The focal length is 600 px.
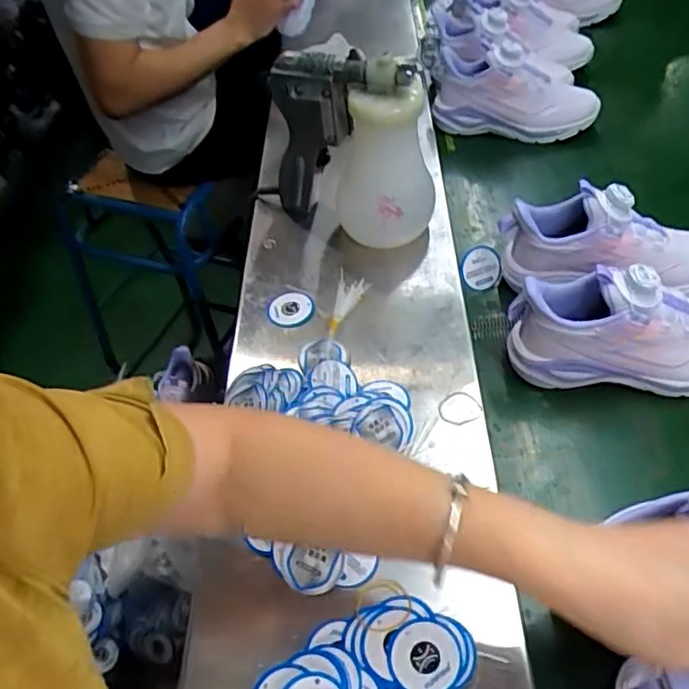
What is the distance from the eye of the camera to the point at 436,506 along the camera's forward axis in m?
0.326

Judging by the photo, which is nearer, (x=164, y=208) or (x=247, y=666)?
(x=247, y=666)

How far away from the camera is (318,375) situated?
53.4cm

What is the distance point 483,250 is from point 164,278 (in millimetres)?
1087

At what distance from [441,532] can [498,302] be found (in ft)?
1.262

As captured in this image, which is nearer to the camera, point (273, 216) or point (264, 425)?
point (264, 425)

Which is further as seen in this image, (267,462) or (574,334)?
(574,334)

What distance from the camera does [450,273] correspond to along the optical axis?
2.093ft

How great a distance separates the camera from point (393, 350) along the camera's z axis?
58.4 cm

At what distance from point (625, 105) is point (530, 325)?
489 millimetres

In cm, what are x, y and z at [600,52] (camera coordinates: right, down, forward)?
(38.5, -43.9, 90.5)

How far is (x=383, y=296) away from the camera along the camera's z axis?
0.646 metres

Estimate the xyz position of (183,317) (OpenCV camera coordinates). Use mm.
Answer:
(-425, -72, 1594)

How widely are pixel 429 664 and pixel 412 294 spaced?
1.158 feet

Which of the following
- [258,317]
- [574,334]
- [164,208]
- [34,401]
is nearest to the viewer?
[34,401]

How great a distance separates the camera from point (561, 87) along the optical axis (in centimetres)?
79.7

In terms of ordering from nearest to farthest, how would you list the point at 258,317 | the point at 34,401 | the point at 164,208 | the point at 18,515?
the point at 18,515 < the point at 34,401 < the point at 258,317 < the point at 164,208

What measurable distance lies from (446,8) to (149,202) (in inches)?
24.28

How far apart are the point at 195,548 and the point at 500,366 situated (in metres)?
0.477

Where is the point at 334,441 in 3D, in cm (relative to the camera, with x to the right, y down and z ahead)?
(-0.6, 5.9, 36.5)

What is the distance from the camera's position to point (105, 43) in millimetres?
738

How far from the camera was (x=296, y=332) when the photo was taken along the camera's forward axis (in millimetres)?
595

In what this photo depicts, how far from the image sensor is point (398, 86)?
0.544 m
